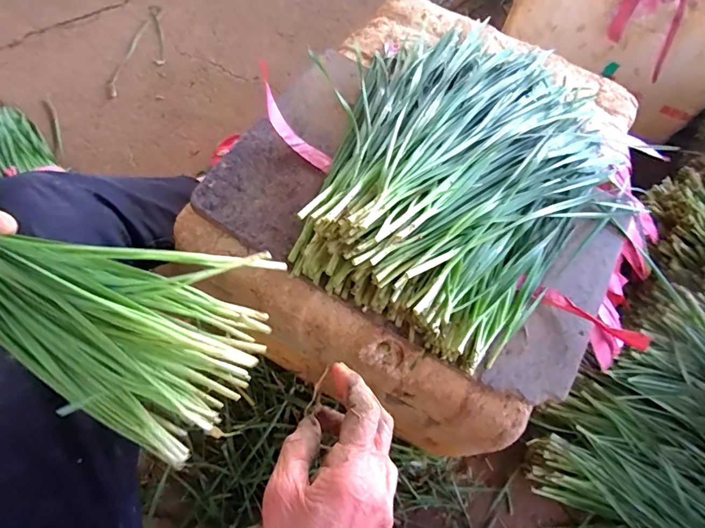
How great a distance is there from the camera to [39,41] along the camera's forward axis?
99.0 centimetres

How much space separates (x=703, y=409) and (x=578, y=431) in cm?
16.0

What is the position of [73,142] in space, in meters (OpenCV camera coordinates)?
(-0.556, -0.242, 0.843)

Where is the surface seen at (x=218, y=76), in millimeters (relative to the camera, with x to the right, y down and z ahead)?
(-314, -441, 992)

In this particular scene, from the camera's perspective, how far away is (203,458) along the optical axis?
24.35 inches

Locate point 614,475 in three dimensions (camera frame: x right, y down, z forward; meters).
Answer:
(0.368, 0.297, 0.595)

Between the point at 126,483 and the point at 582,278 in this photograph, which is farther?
the point at 582,278

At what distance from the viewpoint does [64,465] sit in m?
0.329

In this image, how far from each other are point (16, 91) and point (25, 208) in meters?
0.720

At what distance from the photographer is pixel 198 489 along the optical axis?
1.985ft

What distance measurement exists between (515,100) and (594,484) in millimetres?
536

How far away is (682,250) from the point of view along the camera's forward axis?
562 mm

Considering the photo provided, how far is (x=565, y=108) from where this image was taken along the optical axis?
1.675 ft

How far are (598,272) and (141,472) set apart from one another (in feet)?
2.177

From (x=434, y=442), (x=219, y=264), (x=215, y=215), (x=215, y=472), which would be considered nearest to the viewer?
(x=219, y=264)

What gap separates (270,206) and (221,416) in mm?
363

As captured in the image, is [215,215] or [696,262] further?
[696,262]

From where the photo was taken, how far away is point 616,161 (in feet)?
1.779

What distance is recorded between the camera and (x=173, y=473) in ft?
2.018

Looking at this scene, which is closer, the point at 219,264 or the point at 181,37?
the point at 219,264

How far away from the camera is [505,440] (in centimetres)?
42.0

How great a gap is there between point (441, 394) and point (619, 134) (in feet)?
1.490

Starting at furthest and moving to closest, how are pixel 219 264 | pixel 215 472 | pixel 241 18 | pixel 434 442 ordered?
pixel 241 18, pixel 215 472, pixel 434 442, pixel 219 264
